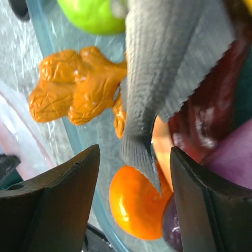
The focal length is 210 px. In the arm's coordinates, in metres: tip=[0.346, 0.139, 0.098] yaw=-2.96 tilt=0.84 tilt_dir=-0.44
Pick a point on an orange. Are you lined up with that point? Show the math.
Orange: at (134, 201)
Going straight down, the gripper lands at: (141, 146)
Gap right in the image ≈ -0.016 m
Gap up in the image ≈ -0.070 m
Image right, in the arm's axes = (cos(yaw), sin(yaw)) = (cos(-2.96), sin(-2.96)) = (-0.984, -0.181)
Image up, in the arm's axes = (-sin(yaw), cos(yaw)) = (0.181, -0.984)
Move = gap right · image right + gap up · image up = -0.016 · (-0.984, -0.181) + (-0.070) · (0.181, -0.984) = (0.003, 0.072) m
Goal = tip + move = (0.346, 0.139) + (0.003, 0.072) = (0.349, 0.211) m
Distance to move = √(0.003² + 0.072²) = 0.072 m
Lined up (within 0.02 m)? 0.072 ≥ 0.02, so no
